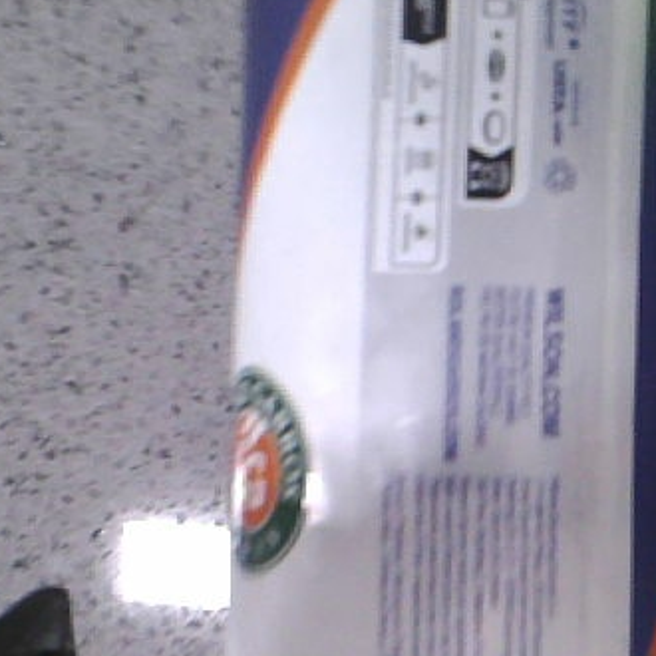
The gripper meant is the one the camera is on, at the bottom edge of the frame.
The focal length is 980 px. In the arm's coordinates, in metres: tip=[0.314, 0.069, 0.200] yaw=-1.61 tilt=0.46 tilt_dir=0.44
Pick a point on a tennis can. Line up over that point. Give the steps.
Tennis can: pixel (458, 404)
Where the gripper would land: (406, 649)
Offset right in the image ≈ 0.008 m
Offset up in the image ≈ 0.028 m
Image right, in the arm's axes = (cos(yaw), sin(yaw)) = (cos(-1.61), sin(-1.61)) = (-0.039, -0.999)
Image up, in the arm's axes = (-sin(yaw), cos(yaw)) = (0.999, -0.039)
Move = offset right * image right + offset up * image up = 0.008 * (-0.039, -0.999) + 0.028 * (0.999, -0.039) = (0.028, -0.009) m
New position = tip + move = (0.314, 0.069) + (0.028, -0.009) = (0.342, 0.060) m
Length of the move = sqrt(0.028^2 + (-0.009)^2) = 0.029 m
Lined up before the move (within 0.02 m)? 0.029 >= 0.02, so no
